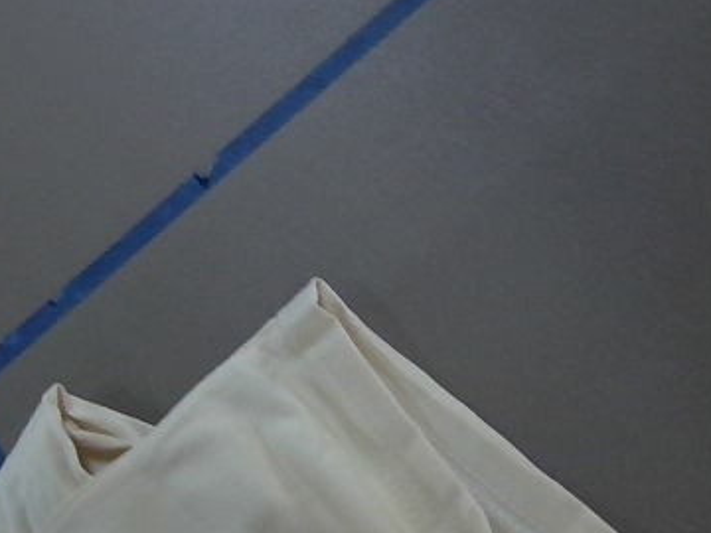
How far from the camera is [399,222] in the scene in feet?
1.060

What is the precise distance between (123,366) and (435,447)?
0.385 ft

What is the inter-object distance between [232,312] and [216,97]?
0.296 feet

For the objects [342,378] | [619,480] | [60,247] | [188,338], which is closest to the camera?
[619,480]

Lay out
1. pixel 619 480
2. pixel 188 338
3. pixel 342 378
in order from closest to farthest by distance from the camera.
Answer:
1. pixel 619 480
2. pixel 342 378
3. pixel 188 338

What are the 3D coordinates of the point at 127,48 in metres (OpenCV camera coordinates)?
(-0.095, -0.091, 0.376)

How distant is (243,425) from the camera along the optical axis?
0.302 meters

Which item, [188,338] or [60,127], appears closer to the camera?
[188,338]

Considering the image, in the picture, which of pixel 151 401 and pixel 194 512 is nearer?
pixel 194 512

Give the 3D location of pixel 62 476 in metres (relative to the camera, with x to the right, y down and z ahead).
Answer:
(-0.100, 0.072, 0.302)

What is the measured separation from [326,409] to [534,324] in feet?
0.238

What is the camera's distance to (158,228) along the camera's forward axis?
343 millimetres

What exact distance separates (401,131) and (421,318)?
0.071 m

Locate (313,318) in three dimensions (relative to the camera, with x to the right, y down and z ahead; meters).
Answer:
(-0.015, 0.018, 0.312)

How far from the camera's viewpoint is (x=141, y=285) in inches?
13.22

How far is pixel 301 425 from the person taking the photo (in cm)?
30.0

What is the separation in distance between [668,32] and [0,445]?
0.278 meters

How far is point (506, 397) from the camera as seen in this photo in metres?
0.294

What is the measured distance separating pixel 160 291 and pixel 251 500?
87mm

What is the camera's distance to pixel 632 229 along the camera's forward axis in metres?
0.305

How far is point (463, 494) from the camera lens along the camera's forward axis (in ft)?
0.932

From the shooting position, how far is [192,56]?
0.368 meters
